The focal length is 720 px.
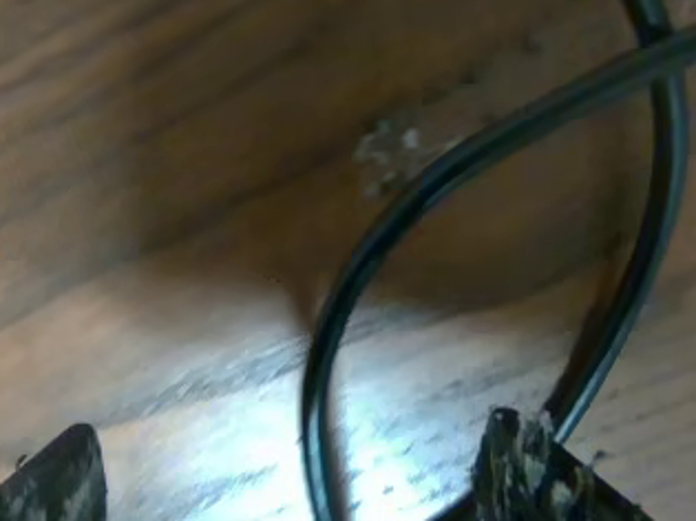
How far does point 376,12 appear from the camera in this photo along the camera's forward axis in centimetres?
12.1

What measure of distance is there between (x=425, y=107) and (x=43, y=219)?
0.072 meters

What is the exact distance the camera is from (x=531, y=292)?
0.130 meters

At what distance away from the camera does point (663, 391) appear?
0.438 ft

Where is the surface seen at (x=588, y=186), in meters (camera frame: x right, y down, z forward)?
(0.041, -0.013, 0.127)

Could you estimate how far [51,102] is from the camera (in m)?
0.123

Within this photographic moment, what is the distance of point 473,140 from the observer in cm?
12.5

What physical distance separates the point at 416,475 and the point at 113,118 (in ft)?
0.281

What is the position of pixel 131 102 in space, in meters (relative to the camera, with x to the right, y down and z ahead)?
(-0.039, -0.028, 0.123)

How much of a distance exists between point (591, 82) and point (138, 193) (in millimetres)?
80

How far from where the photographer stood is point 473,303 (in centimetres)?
13.0

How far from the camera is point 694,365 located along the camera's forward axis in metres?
0.132

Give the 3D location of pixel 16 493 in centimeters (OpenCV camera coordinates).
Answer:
(-3.7, 2.6, 7.7)

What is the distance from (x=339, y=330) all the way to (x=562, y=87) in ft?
0.186

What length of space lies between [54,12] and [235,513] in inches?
3.89

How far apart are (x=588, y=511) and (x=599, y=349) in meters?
0.064

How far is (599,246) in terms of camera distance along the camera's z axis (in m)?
0.129

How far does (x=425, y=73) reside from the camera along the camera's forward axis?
123 millimetres
